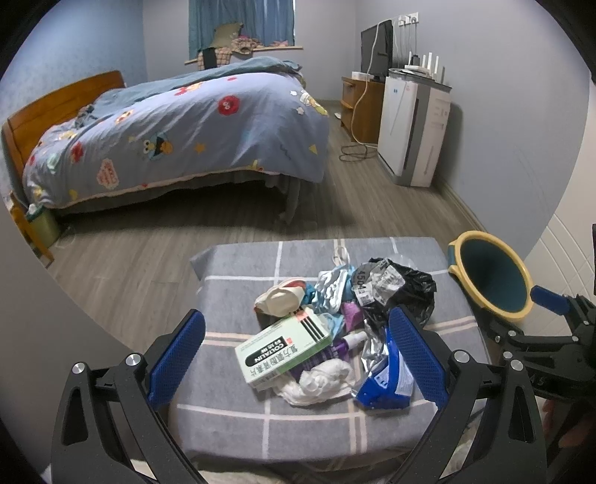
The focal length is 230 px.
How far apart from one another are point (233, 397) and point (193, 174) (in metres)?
0.775

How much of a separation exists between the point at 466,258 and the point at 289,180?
25.40 inches

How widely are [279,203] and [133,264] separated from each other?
26.60 inches

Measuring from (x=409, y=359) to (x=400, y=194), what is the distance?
1.137 meters

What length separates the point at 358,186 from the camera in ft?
3.613

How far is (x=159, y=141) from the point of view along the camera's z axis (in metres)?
0.696

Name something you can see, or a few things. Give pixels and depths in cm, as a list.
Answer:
- green-and-white medicine box (282, 348): 28.3 cm
- blue plastic wrapper (383, 390): 22.4 cm
- blue patterned duvet (178, 126): 67.4 cm
- crushed paper cup (277, 298): 31.2 cm
- creased silver foil packet (331, 286): 36.7 cm
- black plastic bag (417, 288): 31.7 cm

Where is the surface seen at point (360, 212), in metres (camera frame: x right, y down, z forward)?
(0.265, -0.142, 0.947)

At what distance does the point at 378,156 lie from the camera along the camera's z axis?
4.548 ft

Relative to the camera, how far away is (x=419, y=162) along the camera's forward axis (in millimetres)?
1028

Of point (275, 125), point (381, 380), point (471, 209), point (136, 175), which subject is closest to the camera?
point (381, 380)

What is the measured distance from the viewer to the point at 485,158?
2.289ft

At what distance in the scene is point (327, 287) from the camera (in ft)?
1.229

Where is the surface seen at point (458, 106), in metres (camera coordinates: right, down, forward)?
(0.808, -0.704, 0.783)

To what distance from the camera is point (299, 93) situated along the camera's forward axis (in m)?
0.671

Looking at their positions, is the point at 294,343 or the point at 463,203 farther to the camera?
the point at 463,203

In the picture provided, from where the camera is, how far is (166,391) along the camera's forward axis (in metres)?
0.063

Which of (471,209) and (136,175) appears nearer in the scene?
(136,175)
